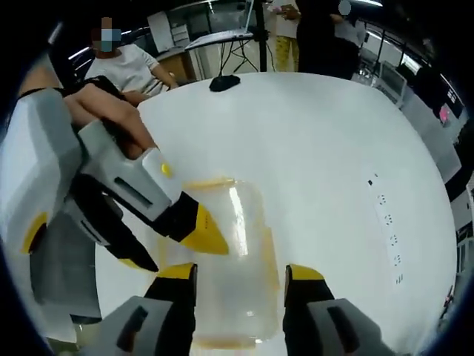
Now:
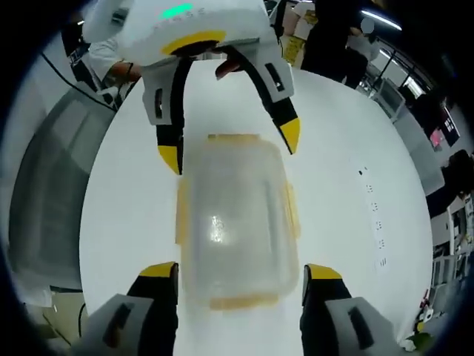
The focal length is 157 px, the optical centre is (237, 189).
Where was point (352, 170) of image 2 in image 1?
[360, 180]
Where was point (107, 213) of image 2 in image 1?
hidden
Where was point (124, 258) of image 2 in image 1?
[131, 294]
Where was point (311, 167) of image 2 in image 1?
[309, 189]
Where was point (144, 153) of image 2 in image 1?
hidden
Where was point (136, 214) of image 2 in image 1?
hidden
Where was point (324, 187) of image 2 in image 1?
[326, 209]
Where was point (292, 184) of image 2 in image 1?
[287, 213]
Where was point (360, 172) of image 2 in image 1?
[370, 182]
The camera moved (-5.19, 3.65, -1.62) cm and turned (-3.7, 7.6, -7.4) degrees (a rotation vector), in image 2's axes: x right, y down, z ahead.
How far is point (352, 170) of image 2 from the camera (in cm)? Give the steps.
Match in image 1: (360, 180)
Lens distortion: too large to triangulate
Depth ≈ 27.4 cm
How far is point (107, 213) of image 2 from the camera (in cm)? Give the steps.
Match in image 1: hidden, so can't triangulate
Depth ≈ 19.4 cm
